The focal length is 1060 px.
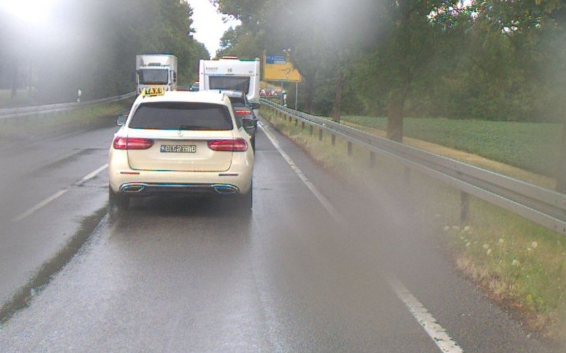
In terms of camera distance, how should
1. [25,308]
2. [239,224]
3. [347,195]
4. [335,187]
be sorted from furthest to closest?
[335,187]
[347,195]
[239,224]
[25,308]

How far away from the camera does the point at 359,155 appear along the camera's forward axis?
75.1 feet

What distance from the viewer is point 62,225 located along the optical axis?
11.6 metres

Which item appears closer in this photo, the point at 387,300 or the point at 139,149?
the point at 387,300

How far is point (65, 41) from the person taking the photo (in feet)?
211

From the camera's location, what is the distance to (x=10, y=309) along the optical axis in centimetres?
735

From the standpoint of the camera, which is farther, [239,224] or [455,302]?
[239,224]

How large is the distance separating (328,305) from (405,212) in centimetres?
512

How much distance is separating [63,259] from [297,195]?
6.63m

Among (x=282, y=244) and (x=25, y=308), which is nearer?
(x=25, y=308)

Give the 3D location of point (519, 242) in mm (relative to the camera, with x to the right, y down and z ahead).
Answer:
(2436, 646, 11084)

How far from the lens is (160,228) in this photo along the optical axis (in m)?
12.3

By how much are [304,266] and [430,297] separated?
1.66 metres

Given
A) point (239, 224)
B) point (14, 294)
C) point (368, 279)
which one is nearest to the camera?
point (14, 294)

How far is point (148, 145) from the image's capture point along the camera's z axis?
1260 cm

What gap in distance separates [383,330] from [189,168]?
6098 mm

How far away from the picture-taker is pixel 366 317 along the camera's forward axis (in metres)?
7.19

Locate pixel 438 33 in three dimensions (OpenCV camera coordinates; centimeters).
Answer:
(486, -425, 3309)

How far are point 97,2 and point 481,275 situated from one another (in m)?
57.3

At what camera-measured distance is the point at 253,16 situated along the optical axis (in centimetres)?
7186

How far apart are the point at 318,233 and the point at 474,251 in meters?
2.48

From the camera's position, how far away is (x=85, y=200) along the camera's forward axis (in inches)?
578

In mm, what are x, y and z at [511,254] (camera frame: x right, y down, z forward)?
(2013, 648, 9487)
